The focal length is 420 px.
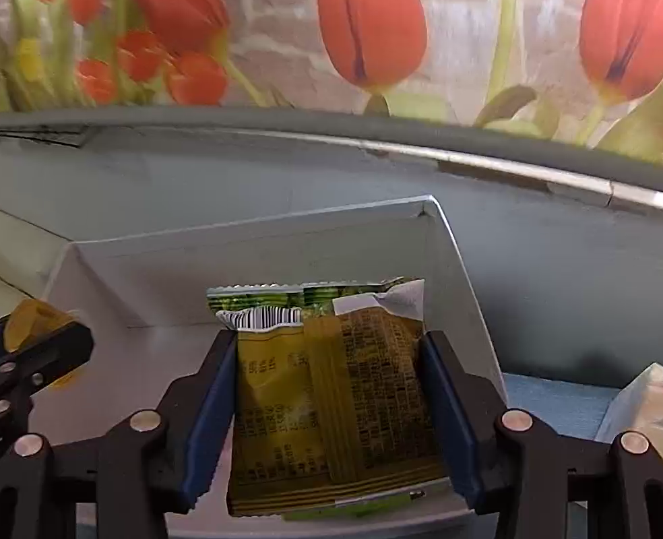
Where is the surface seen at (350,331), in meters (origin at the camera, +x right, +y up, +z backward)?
(0.005, -0.017, -0.114)

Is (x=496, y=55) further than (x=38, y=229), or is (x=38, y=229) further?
(x=38, y=229)

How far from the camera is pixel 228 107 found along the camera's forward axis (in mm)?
262

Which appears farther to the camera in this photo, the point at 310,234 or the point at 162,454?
the point at 310,234

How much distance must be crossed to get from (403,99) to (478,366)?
0.515ft

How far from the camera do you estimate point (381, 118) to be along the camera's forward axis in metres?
0.235

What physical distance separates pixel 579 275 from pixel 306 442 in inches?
12.20

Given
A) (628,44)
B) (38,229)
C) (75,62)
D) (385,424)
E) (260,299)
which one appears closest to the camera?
(385,424)

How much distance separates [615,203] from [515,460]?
276 mm

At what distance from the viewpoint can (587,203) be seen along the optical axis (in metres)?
0.269

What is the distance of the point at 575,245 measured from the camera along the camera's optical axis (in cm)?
29.8

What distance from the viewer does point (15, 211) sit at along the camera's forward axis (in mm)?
687

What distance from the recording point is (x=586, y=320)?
1.147 feet

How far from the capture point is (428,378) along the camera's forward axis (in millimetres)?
104

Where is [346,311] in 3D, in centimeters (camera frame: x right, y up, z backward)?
(0.4, -1.2, -12.0)

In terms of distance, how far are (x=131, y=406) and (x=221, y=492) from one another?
0.111 m

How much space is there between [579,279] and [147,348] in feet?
1.292

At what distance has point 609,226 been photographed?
27.3 centimetres

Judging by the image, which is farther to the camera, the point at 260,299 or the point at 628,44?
the point at 628,44

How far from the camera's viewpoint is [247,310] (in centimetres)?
12.2

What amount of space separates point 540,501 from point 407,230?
9.95 inches

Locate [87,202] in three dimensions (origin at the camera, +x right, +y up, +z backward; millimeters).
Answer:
(-361, 93, -531)

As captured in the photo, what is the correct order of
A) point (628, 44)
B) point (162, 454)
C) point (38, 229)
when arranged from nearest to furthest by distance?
1. point (162, 454)
2. point (628, 44)
3. point (38, 229)
